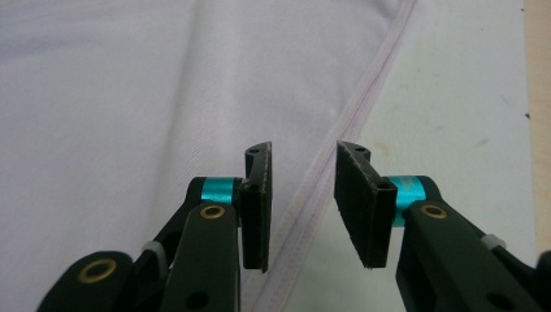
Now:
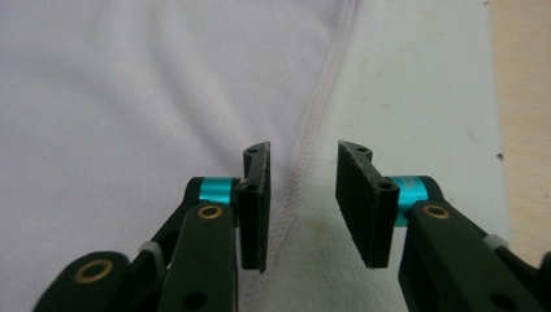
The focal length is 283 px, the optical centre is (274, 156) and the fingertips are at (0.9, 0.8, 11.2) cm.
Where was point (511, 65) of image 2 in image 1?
[542, 61]
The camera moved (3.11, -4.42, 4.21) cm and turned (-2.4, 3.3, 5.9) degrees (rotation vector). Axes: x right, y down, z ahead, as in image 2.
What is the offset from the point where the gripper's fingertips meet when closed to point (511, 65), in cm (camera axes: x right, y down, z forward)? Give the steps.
Same point in image 1: (542, 61)
Lens distortion: small
With the camera's turn undone = (542, 61) rotated by (2.4, -3.3, -5.9) degrees = (506, 27)
Disparity in y = 27 − 65 = -38 px
Pixels from centre = 27 − 156 = -129 px
Depth = (focal length × move down − pixels from centre × move ahead) / disparity = (283 × (-4.42) − (-129) × 4.21) / (-38) = (-1250.86 − (-543.09)) / (-38) = -707.77 / (-38) = 18.6 cm
Right of the camera ≈ 15.7 cm
Down from the camera ≈ -6.1 cm
Offset = (right, down, depth) − fingertips = (15.7, -6.1, 18.6) − (0.9, 0.8, 11.2) = (14.8, -6.9, 7.4) cm
Between the fingers? no
